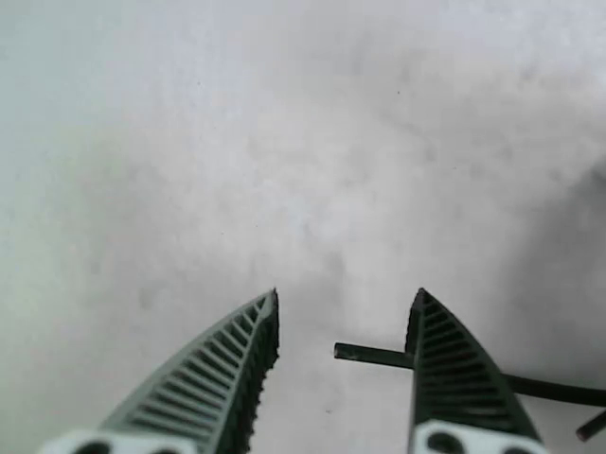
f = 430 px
Guess how far the point at (592, 203) is from the lens. Use cm. Leave out the unit. 15.2
Depth to the point at (281, 108), please. Use cm. Leave out the unit. 18.8
Which of the point at (490, 344) or the point at (146, 56) is the shorter distance from the camera? point at (490, 344)
Please tell me the depth of the point at (3, 247) as seen from the camera. Use cm. Leave out the unit. 20.4
